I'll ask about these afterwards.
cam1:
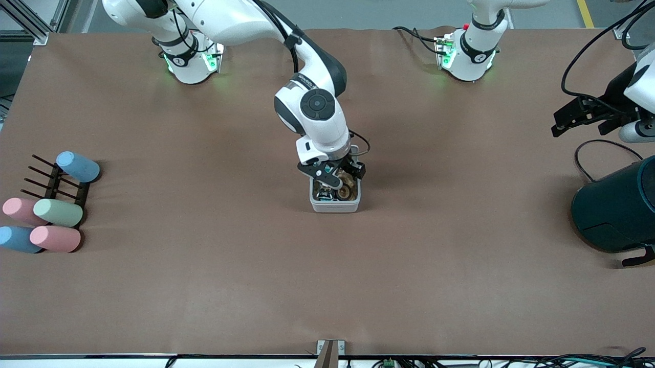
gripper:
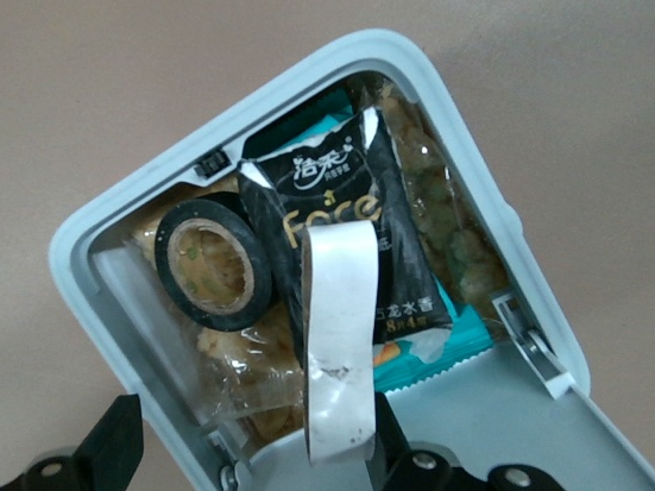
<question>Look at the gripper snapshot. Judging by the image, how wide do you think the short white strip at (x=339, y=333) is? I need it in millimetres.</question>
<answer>19 mm.</answer>
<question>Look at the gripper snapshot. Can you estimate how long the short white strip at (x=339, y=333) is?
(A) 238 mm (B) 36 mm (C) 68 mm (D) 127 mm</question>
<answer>(C)</answer>
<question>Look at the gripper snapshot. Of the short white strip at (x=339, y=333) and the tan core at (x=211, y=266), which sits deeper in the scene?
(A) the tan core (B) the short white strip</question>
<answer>(A)</answer>
